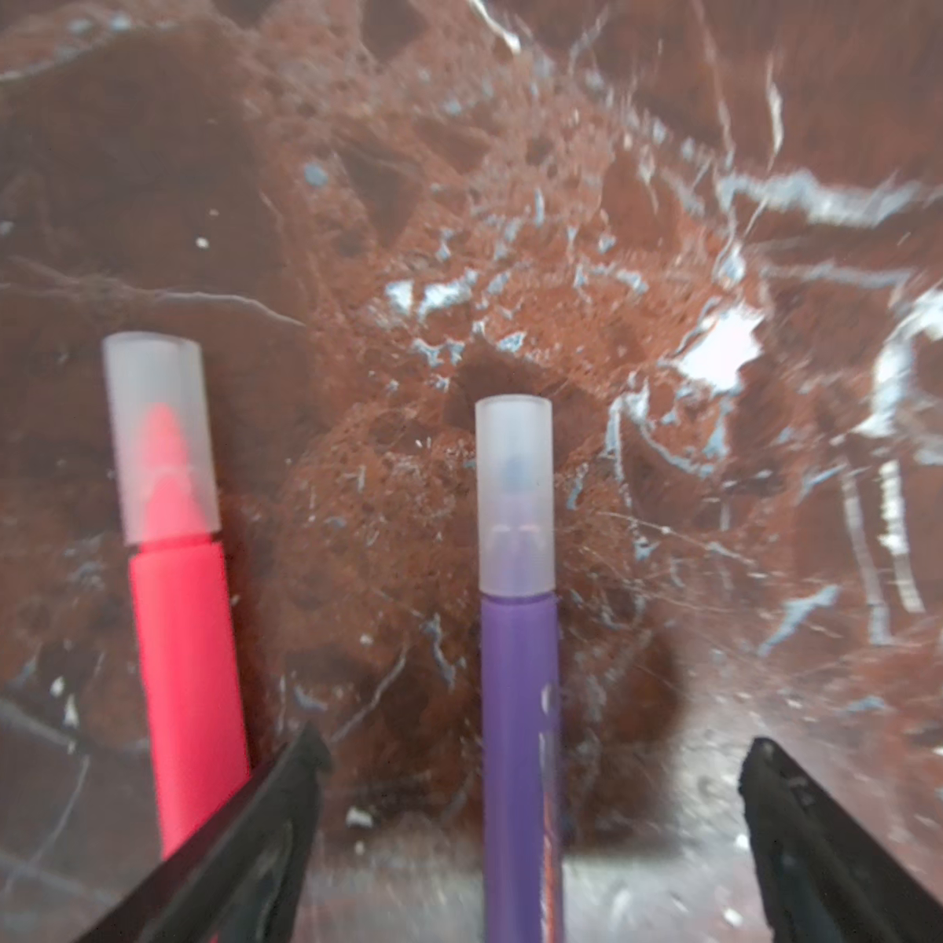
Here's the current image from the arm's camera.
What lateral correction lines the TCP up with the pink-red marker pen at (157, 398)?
left: 6.9 cm
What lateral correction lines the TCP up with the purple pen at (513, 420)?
left: 0.3 cm
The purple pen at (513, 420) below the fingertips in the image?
no
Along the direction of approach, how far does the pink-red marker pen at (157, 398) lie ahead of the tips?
3.1 cm
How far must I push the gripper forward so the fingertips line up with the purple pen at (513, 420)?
3.4 cm
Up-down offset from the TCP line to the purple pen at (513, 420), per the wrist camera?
up: 4.9 cm
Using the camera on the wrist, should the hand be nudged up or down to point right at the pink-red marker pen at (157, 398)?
up
